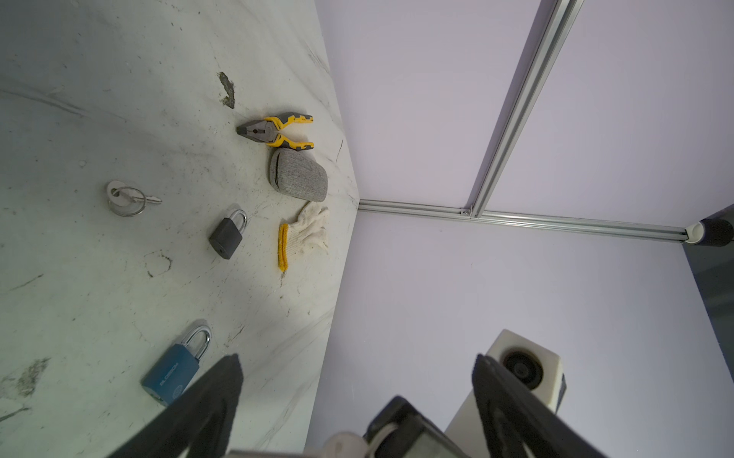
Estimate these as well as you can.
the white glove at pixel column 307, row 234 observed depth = 45.6 cm
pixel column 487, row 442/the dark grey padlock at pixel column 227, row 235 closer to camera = pixel column 487, row 442
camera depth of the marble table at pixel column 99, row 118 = 16.3 cm
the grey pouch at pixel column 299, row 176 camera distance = 35.9 cm
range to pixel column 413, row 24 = 44.6 cm
